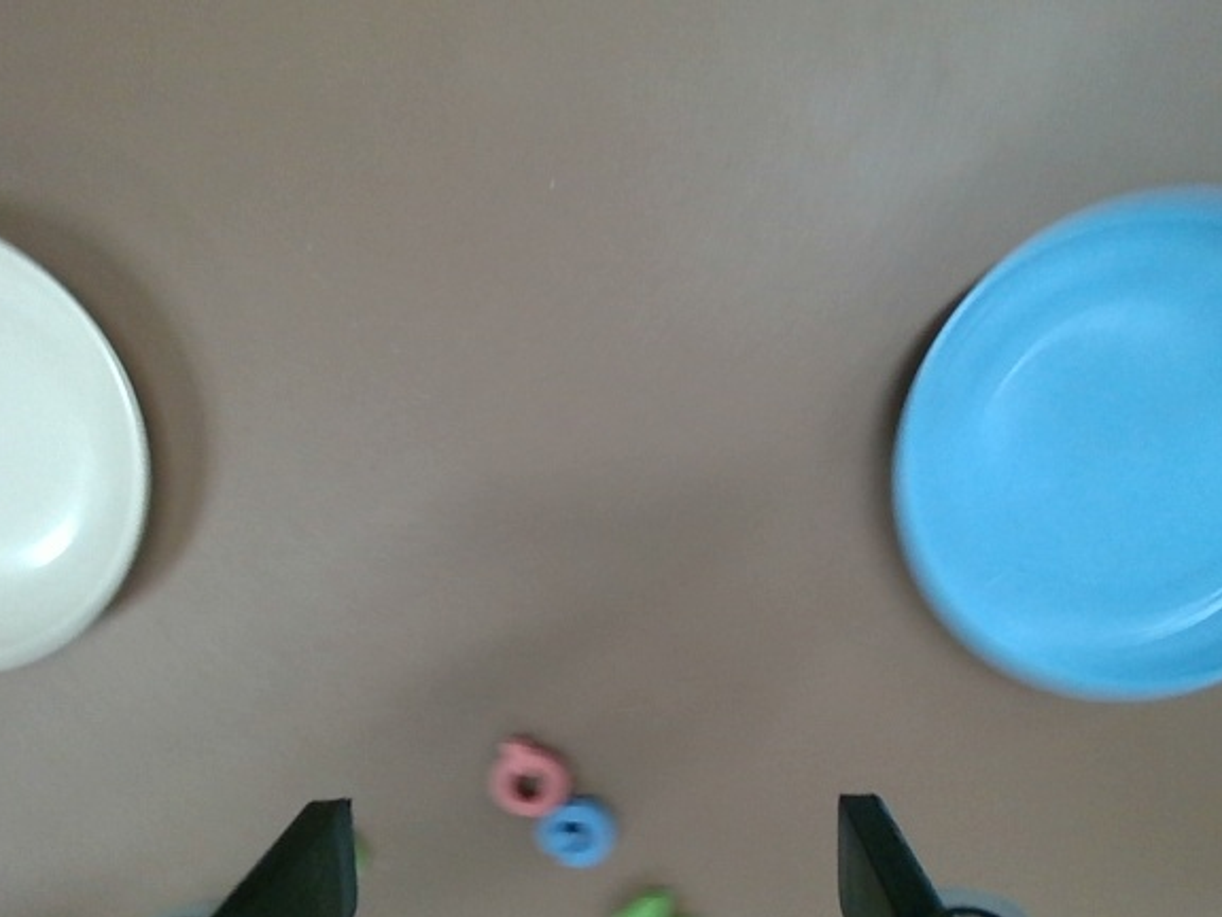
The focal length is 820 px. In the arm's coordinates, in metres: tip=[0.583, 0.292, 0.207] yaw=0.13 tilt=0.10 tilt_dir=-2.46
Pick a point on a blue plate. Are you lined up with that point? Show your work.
Blue plate: at (1123, 446)
Where the gripper would land: (661, 566)
Gap right in the picture ≈ 0.196 m
Gap up in the picture ≈ 0.054 m
Picture right, in the arm's axes = (cos(yaw), sin(yaw)) = (cos(0.13), sin(0.13)) = (0.992, 0.130)
Picture up, in the arm's axes = (-sin(yaw), cos(yaw)) = (-0.130, 0.992)
Move = gap right * picture right + gap up * picture up = 0.196 * (0.992, 0.130) + 0.054 * (-0.130, 0.992) = (0.187, 0.079) m
New position = tip + move = (0.583, 0.292) + (0.187, 0.079) = (0.770, 0.371) m
Distance to move = sqrt(0.187^2 + 0.079^2) = 0.203 m
Lined up (within 0.02 m)? 0.203 >= 0.02, so no
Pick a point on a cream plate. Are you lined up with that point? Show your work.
Cream plate: at (32, 489)
Where the gripper would land: (661, 566)
Gap right in the picture ≈ -0.288 m
Gap up in the picture ≈ 0.037 m
Picture right, in the arm's axes = (cos(yaw), sin(yaw)) = (cos(0.13), sin(0.13)) = (0.992, 0.130)
Picture up, in the arm's axes = (-sin(yaw), cos(yaw)) = (-0.130, 0.992)
Move = gap right * picture right + gap up * picture up = -0.288 * (0.992, 0.130) + 0.037 * (-0.130, 0.992) = (-0.291, -0.001) m
New position = tip + move = (0.583, 0.292) + (-0.291, -0.001) = (0.292, 0.291) m
Distance to move = sqrt((-0.291)^2 + (-0.001)^2) = 0.291 m
Lined up (within 0.02 m)? 0.291 >= 0.02, so no
